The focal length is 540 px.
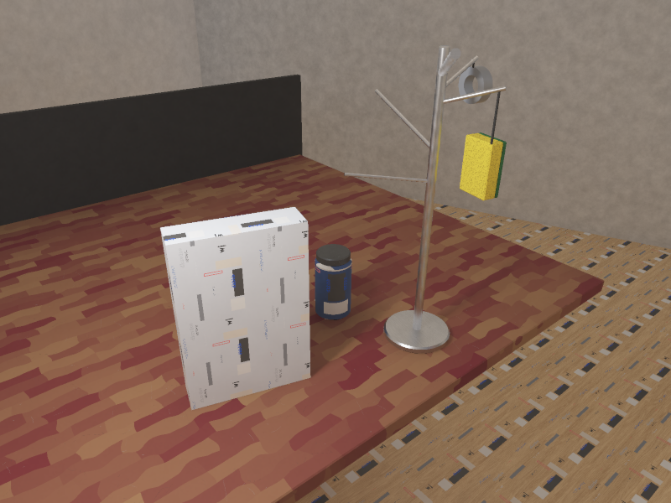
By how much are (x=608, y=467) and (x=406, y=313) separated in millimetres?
1283

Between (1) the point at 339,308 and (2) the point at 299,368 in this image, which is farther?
(1) the point at 339,308

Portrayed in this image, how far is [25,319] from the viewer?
3.375 ft

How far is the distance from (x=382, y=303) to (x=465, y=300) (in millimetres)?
173

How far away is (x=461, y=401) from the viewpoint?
210.1cm

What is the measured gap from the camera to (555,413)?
2.046 meters

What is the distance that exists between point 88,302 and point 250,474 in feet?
1.856

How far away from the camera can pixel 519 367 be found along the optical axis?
2.280 metres

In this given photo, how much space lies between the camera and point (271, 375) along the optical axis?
855mm

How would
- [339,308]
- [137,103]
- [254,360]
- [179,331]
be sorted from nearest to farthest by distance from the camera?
[179,331] < [254,360] < [339,308] < [137,103]

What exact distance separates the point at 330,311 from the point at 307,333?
0.178m

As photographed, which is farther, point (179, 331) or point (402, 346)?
point (402, 346)

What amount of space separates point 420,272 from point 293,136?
110.1cm

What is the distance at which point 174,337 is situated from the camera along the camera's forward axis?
3.230 feet

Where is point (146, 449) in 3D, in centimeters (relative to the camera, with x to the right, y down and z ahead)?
(-26.7, 28.0, 75.6)

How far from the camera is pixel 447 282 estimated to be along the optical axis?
45.90 inches

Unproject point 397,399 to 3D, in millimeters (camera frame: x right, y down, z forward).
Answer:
(98, 235, 849)

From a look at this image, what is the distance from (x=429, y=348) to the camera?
944mm

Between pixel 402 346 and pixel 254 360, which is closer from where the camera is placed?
pixel 254 360

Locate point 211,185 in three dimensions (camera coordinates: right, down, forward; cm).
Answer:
(-38.4, -20.4, 166.0)

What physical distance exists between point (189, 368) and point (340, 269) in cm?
32.5

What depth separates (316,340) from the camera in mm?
979

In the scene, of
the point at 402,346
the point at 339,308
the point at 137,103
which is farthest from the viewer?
the point at 137,103
